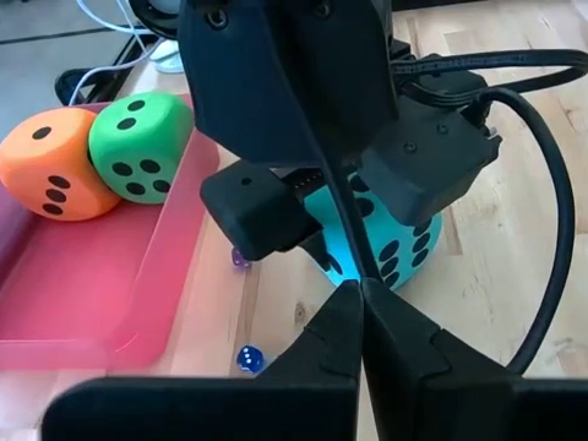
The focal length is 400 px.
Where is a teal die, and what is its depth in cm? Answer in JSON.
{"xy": [401, 244], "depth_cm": 24.6}
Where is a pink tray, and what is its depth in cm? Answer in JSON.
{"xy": [55, 294], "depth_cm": 33.8}
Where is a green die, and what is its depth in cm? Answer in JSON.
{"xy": [142, 128], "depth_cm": 33.7}
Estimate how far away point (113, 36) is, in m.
2.691
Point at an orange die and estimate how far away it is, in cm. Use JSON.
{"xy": [47, 173], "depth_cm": 33.7}
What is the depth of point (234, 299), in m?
0.312
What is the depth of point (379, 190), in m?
0.180
